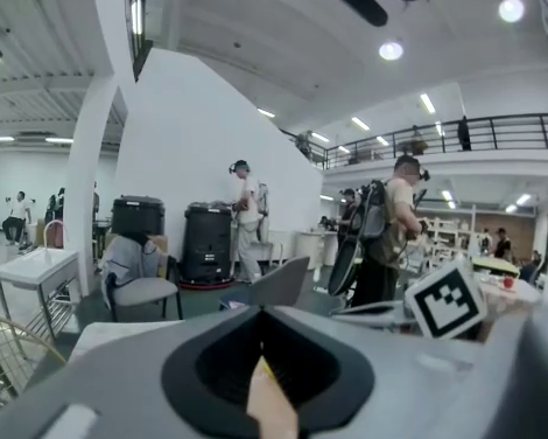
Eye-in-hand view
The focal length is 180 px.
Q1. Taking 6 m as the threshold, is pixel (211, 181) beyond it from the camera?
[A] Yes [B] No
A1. B

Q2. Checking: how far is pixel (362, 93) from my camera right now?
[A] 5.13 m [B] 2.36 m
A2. A

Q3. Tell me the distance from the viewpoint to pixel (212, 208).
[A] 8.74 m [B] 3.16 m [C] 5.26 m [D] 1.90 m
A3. D

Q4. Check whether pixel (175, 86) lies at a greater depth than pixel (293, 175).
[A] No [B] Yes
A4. A

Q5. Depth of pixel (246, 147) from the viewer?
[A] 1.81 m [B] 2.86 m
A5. B

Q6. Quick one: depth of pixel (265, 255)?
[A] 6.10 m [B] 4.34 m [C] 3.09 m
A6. C

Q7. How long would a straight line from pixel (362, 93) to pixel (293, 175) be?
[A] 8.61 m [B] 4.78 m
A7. B

